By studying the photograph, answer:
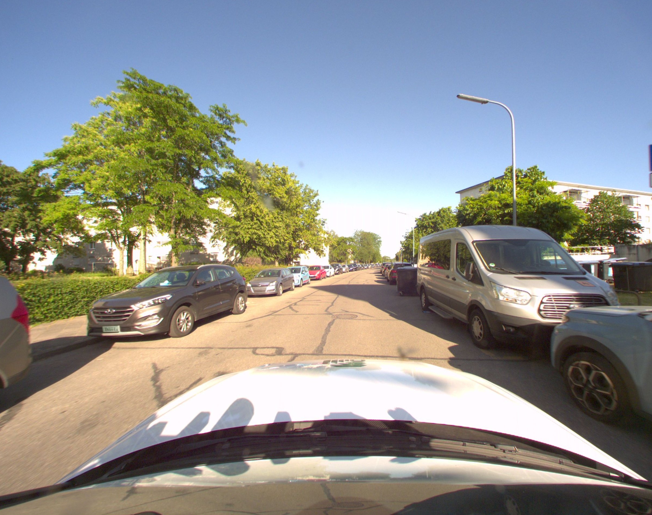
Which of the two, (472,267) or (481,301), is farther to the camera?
(472,267)

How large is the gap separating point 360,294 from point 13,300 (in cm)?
1110

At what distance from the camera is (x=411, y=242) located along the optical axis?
4272cm

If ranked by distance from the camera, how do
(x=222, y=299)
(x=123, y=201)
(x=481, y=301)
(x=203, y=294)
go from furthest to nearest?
(x=123, y=201) → (x=222, y=299) → (x=203, y=294) → (x=481, y=301)

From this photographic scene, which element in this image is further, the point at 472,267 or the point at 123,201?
the point at 123,201

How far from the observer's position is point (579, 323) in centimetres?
256

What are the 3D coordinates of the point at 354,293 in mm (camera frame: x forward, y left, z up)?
(13576, -1539, -1821)

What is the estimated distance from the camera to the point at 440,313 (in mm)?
6275

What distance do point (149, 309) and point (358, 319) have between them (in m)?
4.85

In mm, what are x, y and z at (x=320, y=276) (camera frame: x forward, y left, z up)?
(25450, 496, -1767)

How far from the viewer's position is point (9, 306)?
3.26 meters

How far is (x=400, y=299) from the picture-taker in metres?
10.9

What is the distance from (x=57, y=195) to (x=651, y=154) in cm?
3357

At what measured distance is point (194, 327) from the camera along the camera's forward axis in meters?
6.81

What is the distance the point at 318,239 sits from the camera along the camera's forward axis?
45548 millimetres

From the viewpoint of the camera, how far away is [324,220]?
4698 centimetres

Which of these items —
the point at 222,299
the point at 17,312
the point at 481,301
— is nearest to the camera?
the point at 17,312

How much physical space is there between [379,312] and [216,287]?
4875mm

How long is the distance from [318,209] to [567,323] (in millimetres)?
45928

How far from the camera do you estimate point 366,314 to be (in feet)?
25.3

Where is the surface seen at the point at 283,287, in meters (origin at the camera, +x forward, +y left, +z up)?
(14.22, 2.21, -1.62)

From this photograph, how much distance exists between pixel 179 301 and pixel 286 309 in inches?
148
